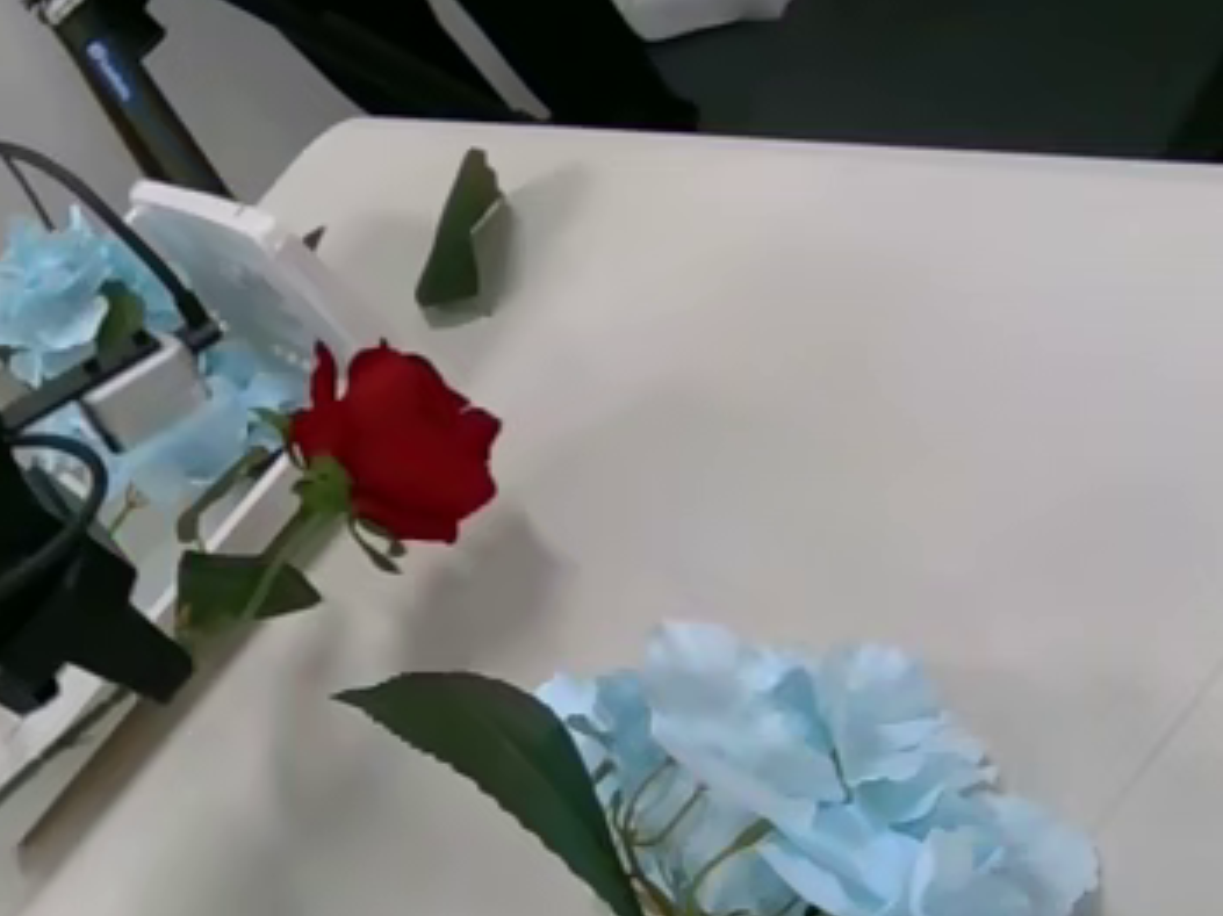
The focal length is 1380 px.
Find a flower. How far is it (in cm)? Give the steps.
Location: (402, 447)
Endpoints: (348, 490), (440, 381)
Size in the image = √((440 − 348)² + (490 − 381)²) = 143 px
Physical size ≈ 5.5 cm
Depth = focal length × physical size / size in the image = 1380 × 5.5 / 143 = 53.1 cm
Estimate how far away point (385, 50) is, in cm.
137.9
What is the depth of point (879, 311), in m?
0.506
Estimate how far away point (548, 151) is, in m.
0.784
